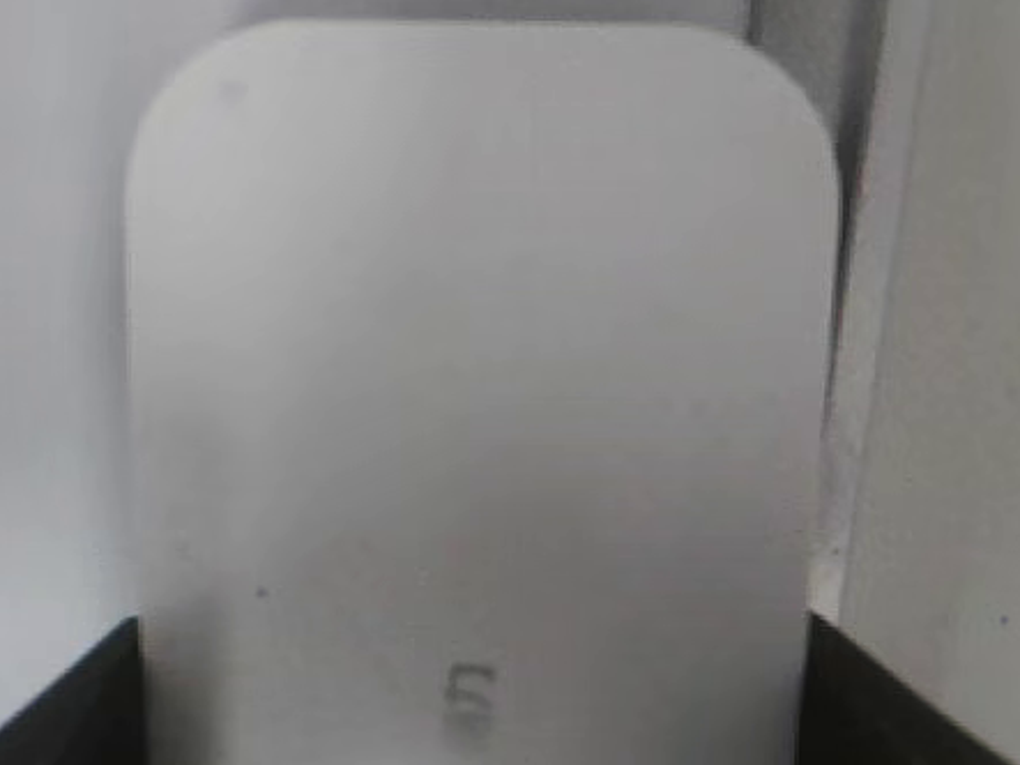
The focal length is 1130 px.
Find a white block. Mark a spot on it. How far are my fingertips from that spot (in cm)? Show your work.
Where the fingertips would meet: at (464, 688), depth ≈ 12.1 cm
White block: at (475, 540), depth ≈ 9.7 cm
Forward = object depth - fingertip depth = 9.7 - 12.1 = -2.4 cm
Right of the fingertips ≈ 0.1 cm
Down from the fingertips ≈ -1.8 cm
Straight-line distance = √(forward² + right² + down²) = √((-2.4)² + 0.1² + (-1.8)²) = 3.0 cm
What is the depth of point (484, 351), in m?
0.10
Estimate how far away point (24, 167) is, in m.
0.14
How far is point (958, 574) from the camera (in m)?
0.14
